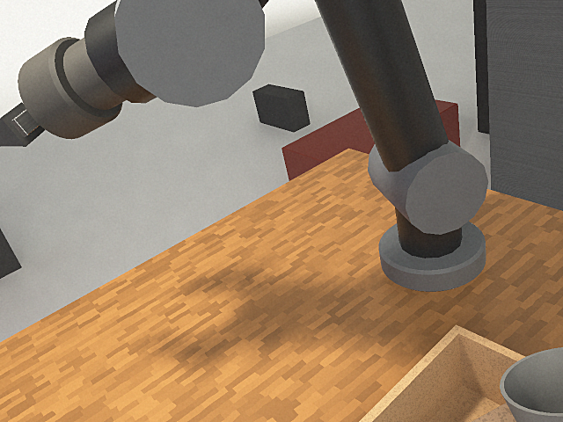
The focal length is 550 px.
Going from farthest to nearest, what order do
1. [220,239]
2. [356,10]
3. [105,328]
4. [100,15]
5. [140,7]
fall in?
[220,239] > [105,328] > [356,10] > [100,15] > [140,7]

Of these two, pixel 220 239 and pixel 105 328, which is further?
pixel 220 239

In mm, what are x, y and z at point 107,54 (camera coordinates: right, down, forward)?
(-135, -121, 427)

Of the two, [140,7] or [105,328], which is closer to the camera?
[140,7]

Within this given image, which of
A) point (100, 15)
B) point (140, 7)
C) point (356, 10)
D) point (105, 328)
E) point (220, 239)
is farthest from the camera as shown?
point (220, 239)

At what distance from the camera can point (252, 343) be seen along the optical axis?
69.4 centimetres

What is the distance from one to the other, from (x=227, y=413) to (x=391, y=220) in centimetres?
40.6

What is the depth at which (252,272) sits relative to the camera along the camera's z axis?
826 mm

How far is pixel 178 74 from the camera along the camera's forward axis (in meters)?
0.398

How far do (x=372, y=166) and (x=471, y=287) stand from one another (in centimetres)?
19.8

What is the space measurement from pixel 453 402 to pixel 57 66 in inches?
19.16

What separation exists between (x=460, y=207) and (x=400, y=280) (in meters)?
0.125

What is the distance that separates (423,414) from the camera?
530 mm

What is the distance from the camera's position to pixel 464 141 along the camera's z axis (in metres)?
2.610

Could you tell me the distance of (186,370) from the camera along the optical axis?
2.223 ft

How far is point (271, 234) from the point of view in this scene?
2.973ft

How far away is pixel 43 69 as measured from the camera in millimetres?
460

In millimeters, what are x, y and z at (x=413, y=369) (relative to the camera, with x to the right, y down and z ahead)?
(122, 147, 509)

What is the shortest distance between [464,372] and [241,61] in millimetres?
379

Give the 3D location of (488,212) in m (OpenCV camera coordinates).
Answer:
(0.312, 0.002, 0.829)

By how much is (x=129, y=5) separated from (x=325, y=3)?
0.797 ft

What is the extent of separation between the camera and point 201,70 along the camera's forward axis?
401 mm
